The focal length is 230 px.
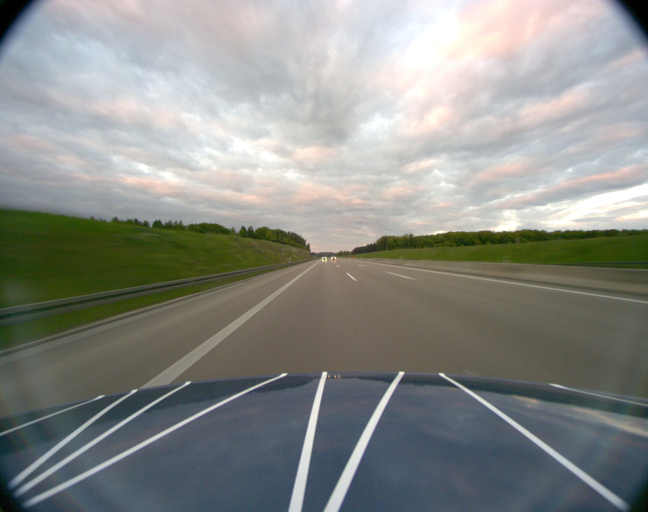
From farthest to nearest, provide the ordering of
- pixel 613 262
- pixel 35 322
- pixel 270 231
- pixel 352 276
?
1. pixel 270 231
2. pixel 613 262
3. pixel 352 276
4. pixel 35 322

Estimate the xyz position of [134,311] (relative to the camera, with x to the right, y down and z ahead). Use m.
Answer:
(-6.14, 1.70, 7.32)

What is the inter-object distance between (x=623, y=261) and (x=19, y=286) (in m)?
44.8

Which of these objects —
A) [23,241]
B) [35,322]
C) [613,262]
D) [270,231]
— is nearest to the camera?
[35,322]

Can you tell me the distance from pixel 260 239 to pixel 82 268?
158ft

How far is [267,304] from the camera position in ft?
26.4

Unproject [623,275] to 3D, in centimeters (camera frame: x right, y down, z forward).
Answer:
(1027, 59, 785)

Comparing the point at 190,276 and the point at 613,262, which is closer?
the point at 190,276

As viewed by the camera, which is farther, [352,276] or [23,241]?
[352,276]

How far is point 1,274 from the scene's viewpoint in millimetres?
7087

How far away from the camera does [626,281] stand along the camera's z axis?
25.4 feet

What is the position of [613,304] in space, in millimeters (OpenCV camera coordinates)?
(8593, 1361, 6792)

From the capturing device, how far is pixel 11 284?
23.0ft

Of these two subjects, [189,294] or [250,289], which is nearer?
[189,294]

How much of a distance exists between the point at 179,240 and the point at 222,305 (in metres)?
15.1

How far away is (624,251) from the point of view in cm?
2547

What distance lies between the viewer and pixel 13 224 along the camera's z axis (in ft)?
30.7

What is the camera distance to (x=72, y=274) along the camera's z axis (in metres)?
8.94

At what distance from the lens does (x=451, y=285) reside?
1163 centimetres

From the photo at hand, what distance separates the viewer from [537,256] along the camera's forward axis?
115ft

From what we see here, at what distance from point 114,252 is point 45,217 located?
3735 millimetres

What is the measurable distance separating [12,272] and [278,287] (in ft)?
30.2

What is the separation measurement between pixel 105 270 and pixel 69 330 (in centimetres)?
635
